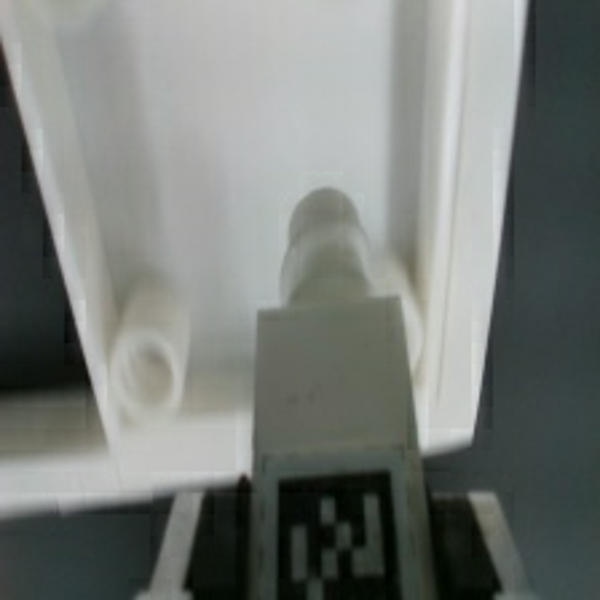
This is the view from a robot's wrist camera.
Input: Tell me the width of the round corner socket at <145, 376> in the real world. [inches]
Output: 1.3 in.
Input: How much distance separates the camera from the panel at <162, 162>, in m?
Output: 0.195 m.
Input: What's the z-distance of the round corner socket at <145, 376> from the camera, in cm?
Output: 21.0 cm.
